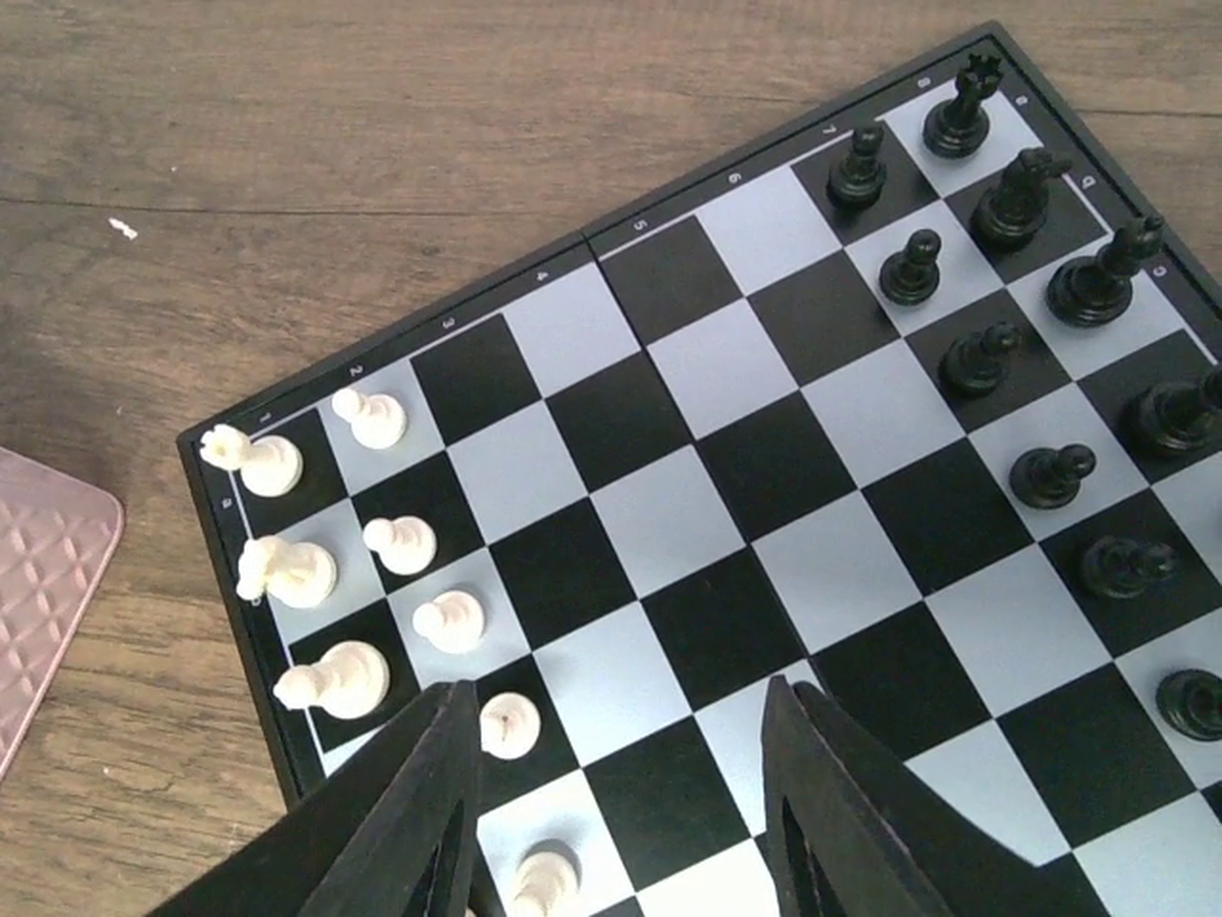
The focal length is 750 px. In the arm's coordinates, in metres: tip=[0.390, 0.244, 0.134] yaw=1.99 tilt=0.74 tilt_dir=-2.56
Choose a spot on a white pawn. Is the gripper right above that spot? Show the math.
White pawn: pixel (375, 415)
Going straight down, the gripper lands at: (674, 704)
Offset right in the image ≈ -0.083 m
Offset up in the image ≈ 0.077 m
Image right, in the arm's axes = (cos(yaw), sin(yaw)) = (cos(1.99), sin(1.99)) = (-0.407, 0.913)
Image up, in the arm's axes = (-sin(yaw), cos(yaw)) = (-0.913, -0.407)
Move = offset right * image right + offset up * image up = -0.083 * (-0.407, 0.913) + 0.077 * (-0.913, -0.407) = (-0.037, -0.107) m
New position = tip + move = (0.390, 0.244) + (-0.037, -0.107) = (0.353, 0.137) m
Distance to move = sqrt((-0.037)^2 + (-0.107)^2) = 0.113 m
Lined up (within 0.02 m)? 0.113 >= 0.02, so no
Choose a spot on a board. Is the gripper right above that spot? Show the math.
Board: pixel (697, 469)
Going straight down, the gripper lands at: (674, 704)
Offset right in the image ≈ 0.008 m
Offset up in the image ≈ 0.061 m
Image right, in the arm's axes = (cos(yaw), sin(yaw)) = (cos(1.99), sin(1.99)) = (-0.407, 0.913)
Image up, in the arm's axes = (-sin(yaw), cos(yaw)) = (-0.913, -0.407)
Move = offset right * image right + offset up * image up = 0.008 * (-0.407, 0.913) + 0.061 * (-0.913, -0.407) = (-0.059, -0.018) m
New position = tip + move = (0.390, 0.244) + (-0.059, -0.018) = (0.331, 0.226) m
Distance to move = sqrt((-0.059)^2 + (-0.018)^2) = 0.062 m
Lined up (within 0.02 m)? 0.062 >= 0.02, so no
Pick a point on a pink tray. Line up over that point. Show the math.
Pink tray: pixel (62, 526)
Going straight down, the gripper lands at: (674, 704)
Offset right in the image ≈ -0.183 m
Offset up in the image ≈ 0.050 m
Image right, in the arm's axes = (cos(yaw), sin(yaw)) = (cos(1.99), sin(1.99)) = (-0.407, 0.913)
Image up, in the arm's axes = (-sin(yaw), cos(yaw)) = (-0.913, -0.407)
Move = offset right * image right + offset up * image up = -0.183 * (-0.407, 0.913) + 0.050 * (-0.913, -0.407) = (0.029, -0.187) m
New position = tip + move = (0.390, 0.244) + (0.029, -0.187) = (0.419, 0.057) m
Distance to move = sqrt(0.029^2 + (-0.187)^2) = 0.189 m
Already lined up (within 0.02 m)? 0.189 >= 0.02, so no
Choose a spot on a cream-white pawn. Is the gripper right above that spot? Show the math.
Cream-white pawn: pixel (270, 463)
Going straight down, the gripper lands at: (674, 704)
Offset right in the image ≈ -0.113 m
Offset up in the image ≈ 0.065 m
Image right, in the arm's axes = (cos(yaw), sin(yaw)) = (cos(1.99), sin(1.99)) = (-0.407, 0.913)
Image up, in the arm's axes = (-sin(yaw), cos(yaw)) = (-0.913, -0.407)
Move = offset right * image right + offset up * image up = -0.113 * (-0.407, 0.913) + 0.065 * (-0.913, -0.407) = (-0.013, -0.130) m
New position = tip + move = (0.390, 0.244) + (-0.013, -0.130) = (0.377, 0.114) m
Distance to move = sqrt((-0.013)^2 + (-0.130)^2) = 0.131 m
Lined up (within 0.02 m)? 0.131 >= 0.02, so no
